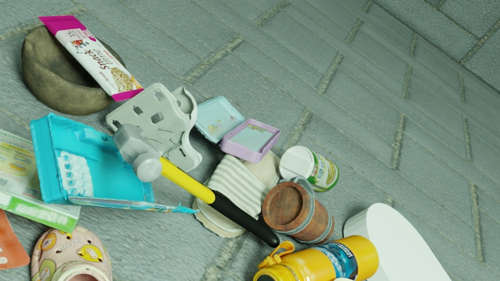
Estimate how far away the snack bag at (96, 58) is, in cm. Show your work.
Edge pixels: (56, 15), (131, 97)
Actual size ≈ 17.2 cm
Size in the image = √((131 - 56)² + (97 - 15)²) = 111 px
Focal length ≈ 500 px
Distance from the camera = focal length · actual size / size in the image = 500 · 17.2 / 111 = 77.5 cm
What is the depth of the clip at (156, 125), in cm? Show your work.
Edge pixels: (111, 111), (200, 162)
Actual size ≈ 16.1 cm
Size in the image = √((200 - 111)² + (162 - 111)²) = 103 px
Distance from the camera = focal length · actual size / size in the image = 500 · 16.1 / 103 = 78.2 cm
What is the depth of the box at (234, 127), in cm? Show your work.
Edge pixels: (197, 106), (270, 149)
Actual size ≈ 15.4 cm
Size in the image = √((270 - 197)² + (149 - 106)²) = 85 px
Distance from the camera = focal length · actual size / size in the image = 500 · 15.4 / 85 = 90.6 cm
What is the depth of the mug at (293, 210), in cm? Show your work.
Edge pixels: (262, 215), (332, 216)
Actual size ≈ 11.4 cm
Size in the image = √((332 - 262)² + (216 - 215)²) = 70 px
Distance from the camera = focal length · actual size / size in the image = 500 · 11.4 / 70 = 81.4 cm
